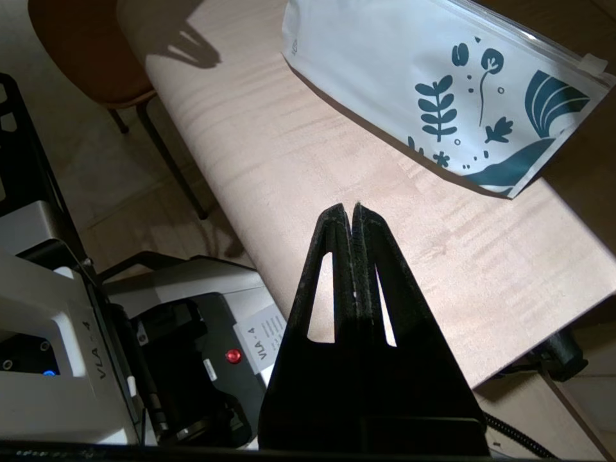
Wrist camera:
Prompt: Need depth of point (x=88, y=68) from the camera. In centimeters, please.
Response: 78.7 centimeters

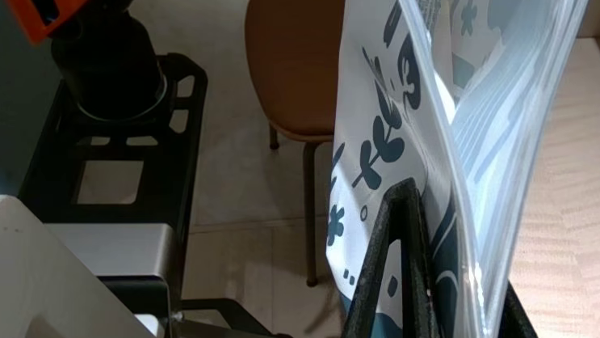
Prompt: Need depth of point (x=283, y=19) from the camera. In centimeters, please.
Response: 98.5 centimeters

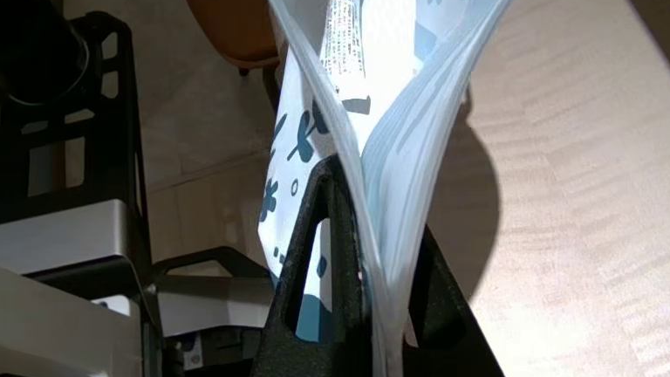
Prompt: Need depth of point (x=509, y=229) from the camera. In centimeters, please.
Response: 29.8 centimeters

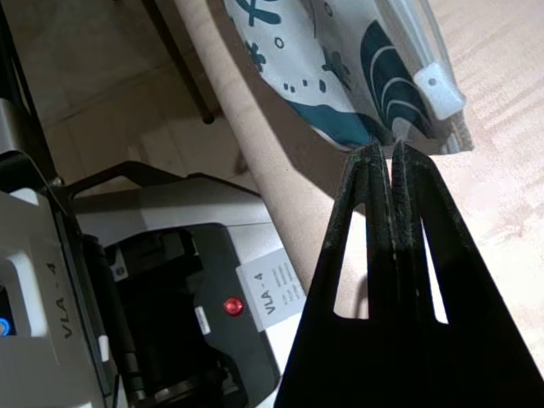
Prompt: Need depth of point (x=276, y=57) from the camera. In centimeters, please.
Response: 18.8 centimeters

